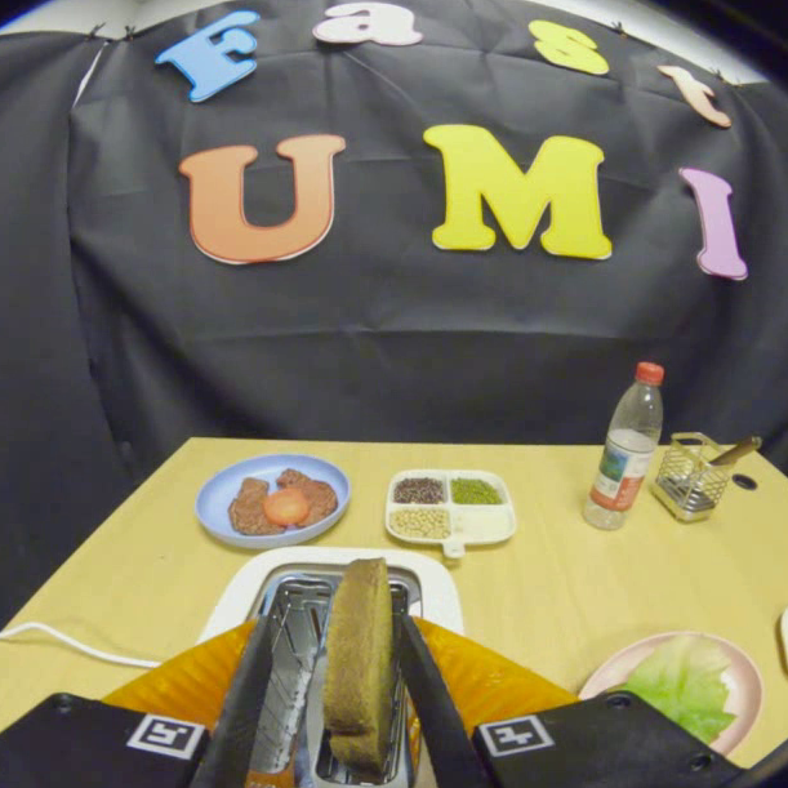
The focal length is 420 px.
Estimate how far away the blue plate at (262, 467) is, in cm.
53.2
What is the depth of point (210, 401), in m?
0.771
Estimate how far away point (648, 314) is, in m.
0.632
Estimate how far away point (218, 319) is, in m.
0.704
